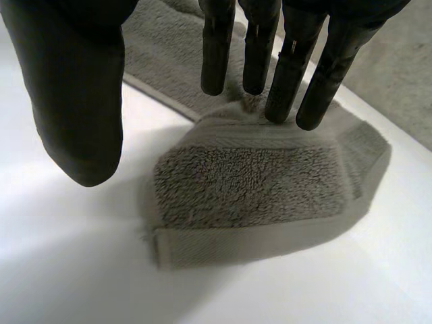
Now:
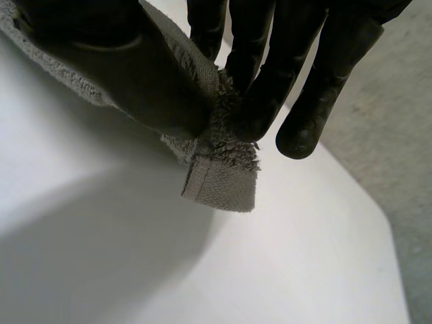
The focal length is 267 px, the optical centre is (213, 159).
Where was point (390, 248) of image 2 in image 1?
out of view
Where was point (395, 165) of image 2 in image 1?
out of view
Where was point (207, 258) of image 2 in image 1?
out of view
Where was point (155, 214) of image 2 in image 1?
out of view
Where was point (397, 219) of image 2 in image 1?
out of view
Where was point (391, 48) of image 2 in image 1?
out of view
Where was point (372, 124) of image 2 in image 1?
out of view
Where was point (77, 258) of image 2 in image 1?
out of view
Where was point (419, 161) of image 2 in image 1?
out of view
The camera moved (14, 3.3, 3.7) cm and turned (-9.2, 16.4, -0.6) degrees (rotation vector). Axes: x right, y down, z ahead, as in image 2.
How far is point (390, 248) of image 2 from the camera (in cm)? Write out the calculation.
Match in image 1: out of view, so can't triangulate
Depth by eye ≈ 49.3 cm
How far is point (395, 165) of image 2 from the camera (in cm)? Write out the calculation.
Match in image 1: out of view, so can't triangulate
Depth by eye ≈ 58.2 cm
